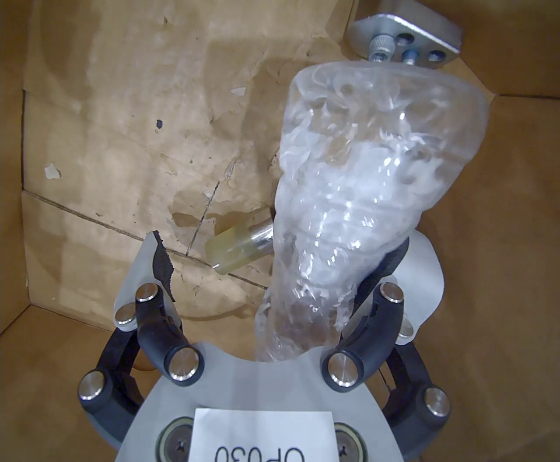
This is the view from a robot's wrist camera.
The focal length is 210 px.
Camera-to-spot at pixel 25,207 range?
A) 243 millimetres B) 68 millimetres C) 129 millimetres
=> C
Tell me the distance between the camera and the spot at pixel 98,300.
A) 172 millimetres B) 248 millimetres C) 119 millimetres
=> A
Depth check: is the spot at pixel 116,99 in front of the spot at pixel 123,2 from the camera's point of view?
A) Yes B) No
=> B
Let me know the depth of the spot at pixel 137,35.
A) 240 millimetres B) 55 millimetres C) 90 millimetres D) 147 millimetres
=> C
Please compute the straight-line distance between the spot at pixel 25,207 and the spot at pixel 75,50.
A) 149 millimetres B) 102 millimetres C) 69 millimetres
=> B
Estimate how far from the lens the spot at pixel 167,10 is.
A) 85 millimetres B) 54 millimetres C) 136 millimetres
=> A
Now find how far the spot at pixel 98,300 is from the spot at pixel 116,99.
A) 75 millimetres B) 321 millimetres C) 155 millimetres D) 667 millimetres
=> C
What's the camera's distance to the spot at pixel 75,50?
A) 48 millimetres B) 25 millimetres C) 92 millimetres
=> C
